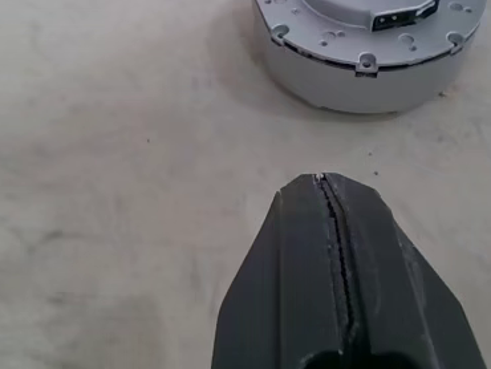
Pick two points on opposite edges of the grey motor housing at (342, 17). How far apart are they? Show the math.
Physical span ≈ 8.8 cm
Endpoints: (255, 17), (481, 17)
Span in the image = 481 − 255 = 226 px
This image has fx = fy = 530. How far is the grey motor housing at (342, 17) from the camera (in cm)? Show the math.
Distance from the camera = focal length × physical span / span in the image = 530 × 8.8 / 226 = 20.6 cm
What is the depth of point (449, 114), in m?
0.212
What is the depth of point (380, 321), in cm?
6.1
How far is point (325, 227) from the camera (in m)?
0.074
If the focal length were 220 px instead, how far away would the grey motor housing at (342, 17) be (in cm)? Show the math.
Distance from the camera = focal length × physical span / span in the image = 220 × 8.8 / 226 = 8.6 cm
